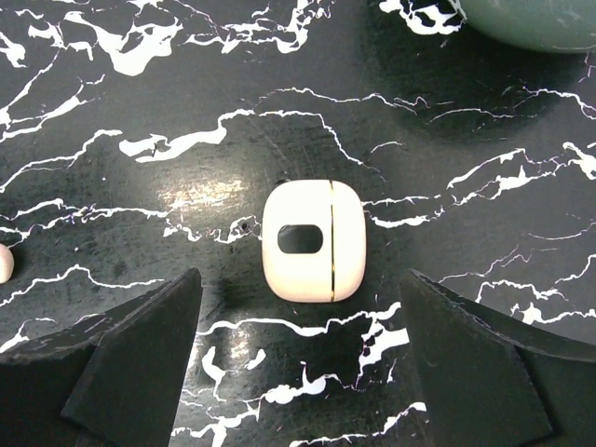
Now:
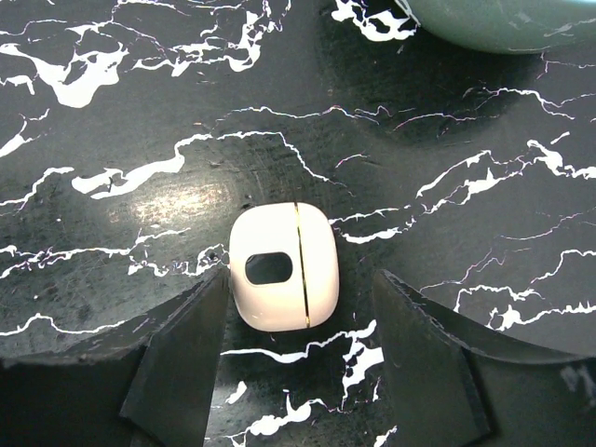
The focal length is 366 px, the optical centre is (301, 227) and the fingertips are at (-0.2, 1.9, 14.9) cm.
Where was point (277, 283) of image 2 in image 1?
[306, 254]
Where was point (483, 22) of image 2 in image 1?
[531, 18]
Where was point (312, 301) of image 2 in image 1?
[338, 276]
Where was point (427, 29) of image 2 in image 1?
[473, 24]
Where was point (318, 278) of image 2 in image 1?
[346, 256]
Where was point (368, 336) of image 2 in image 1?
[388, 319]
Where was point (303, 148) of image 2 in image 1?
[340, 131]
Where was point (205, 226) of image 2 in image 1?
[240, 197]
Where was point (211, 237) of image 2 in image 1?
[245, 208]
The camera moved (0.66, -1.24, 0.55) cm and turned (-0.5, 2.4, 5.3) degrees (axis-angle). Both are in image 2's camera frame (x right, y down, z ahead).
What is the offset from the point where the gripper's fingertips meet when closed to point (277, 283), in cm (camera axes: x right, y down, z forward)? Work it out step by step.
Same point in image 1: (306, 254)
Lens distortion: small
Corrected for the turn = (306, 254) rotated by (0.5, -2.4, -5.3) degrees = (293, 251)
Parallax in y = 251 − 283 = -32 px
Pixels from centre = 251 − 227 = 24 px
Depth = (focal length × move down − pixels from centre × move ahead) / parallax = (366 × (-1.24) − 24 × 0.55) / (-32) = (-453.84 − 13.2) / (-32) = -467.04 / (-32) = 14.6 cm
Right of the camera = (x − centre x) × depth / focal length = (277 − 301) × 14.6 / 366 = -1.0 cm
Down from the camera = (y − centre y) × depth / focal length = (283 − 227) × 14.6 / 366 = 2.2 cm
Offset = (right, down, depth) − fingertips = (-1.0, 2.2, 14.6) − (-0.2, 1.9, 14.9) = (-0.8, 0.3, -0.3) cm
Between the fingers? yes
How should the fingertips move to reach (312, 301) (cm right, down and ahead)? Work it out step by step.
Same point in image 1: (338, 276)
Lens distortion: small
Corrected for the turn = (338, 276) rotated by (0.5, -2.4, -5.3) degrees = (327, 270)
Parallax in y = 270 − 301 = -31 px
Pixels from centre = 270 − 227 = 43 px
Depth = (focal length × move down − pixels from centre × move ahead) / parallax = (366 × (-1.24) − 43 × 0.55) / (-31) = (-453.84 − 23.65) / (-31) = -477.49 / (-31) = 15.4 cm
Right of the camera = (x − centre x) × depth / focal length = (312 − 301) × 15.4 / 366 = 0.5 cm
Down from the camera = (y − centre y) × depth / focal length = (301 − 227) × 15.4 / 366 = 3.1 cm
Offset = (right, down, depth) − fingertips = (0.5, 3.1, 15.4) − (-0.2, 1.9, 14.9) = (0.7, 1.2, 0.5) cm
Between the fingers? maybe
